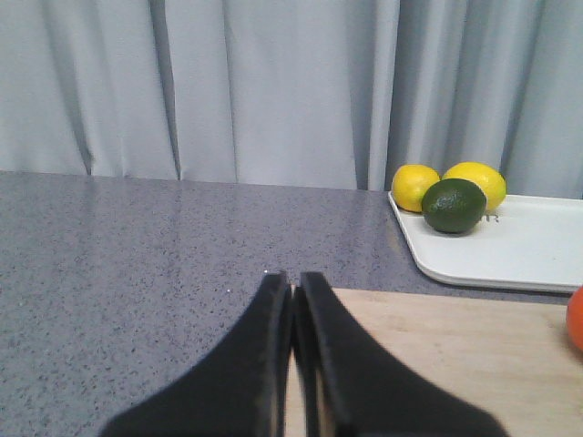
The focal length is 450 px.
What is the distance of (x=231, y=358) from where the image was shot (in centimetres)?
7.6

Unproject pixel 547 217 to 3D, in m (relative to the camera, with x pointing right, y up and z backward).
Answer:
(0.351, -0.026, -0.619)

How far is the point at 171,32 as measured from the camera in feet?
2.012

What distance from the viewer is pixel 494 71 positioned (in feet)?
2.148

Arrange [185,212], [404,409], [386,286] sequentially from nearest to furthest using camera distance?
[404,409], [386,286], [185,212]

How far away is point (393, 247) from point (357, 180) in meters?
0.222

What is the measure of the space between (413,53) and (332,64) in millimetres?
123

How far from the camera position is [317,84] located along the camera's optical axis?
64.9 cm

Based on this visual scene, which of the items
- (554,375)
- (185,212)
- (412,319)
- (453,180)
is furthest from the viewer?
(185,212)

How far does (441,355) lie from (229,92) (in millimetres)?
471

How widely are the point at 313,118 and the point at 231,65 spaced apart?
0.141m

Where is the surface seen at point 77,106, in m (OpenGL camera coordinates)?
(-0.316, 0.136, -0.663)

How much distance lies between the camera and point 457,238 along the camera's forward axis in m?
0.534

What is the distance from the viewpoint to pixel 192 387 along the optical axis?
0.219 ft

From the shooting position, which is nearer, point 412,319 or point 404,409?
point 404,409

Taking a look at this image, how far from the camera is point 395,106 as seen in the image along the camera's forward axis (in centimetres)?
68.3

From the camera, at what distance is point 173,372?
0.998 feet

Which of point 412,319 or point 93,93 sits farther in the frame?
point 93,93

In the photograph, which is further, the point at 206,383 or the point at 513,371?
the point at 513,371

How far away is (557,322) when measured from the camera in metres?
0.357

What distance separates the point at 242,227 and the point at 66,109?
33.6 cm

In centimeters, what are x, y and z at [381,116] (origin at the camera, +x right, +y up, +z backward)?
(13.2, 12.1, -66.6)

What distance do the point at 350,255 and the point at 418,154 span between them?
287mm
